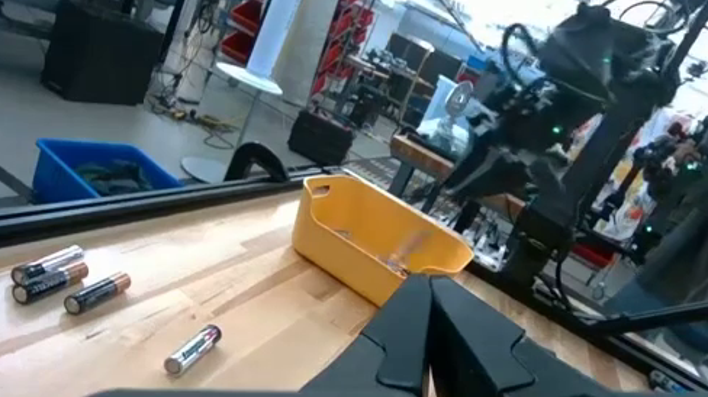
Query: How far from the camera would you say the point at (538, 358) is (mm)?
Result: around 64 mm
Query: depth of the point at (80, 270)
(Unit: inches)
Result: around 14.0 in
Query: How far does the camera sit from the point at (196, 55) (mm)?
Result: around 4424 mm
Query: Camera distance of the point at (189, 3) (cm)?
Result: around 434.6 cm
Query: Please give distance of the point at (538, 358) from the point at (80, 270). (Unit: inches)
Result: around 14.5 in
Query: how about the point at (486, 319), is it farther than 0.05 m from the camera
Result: yep
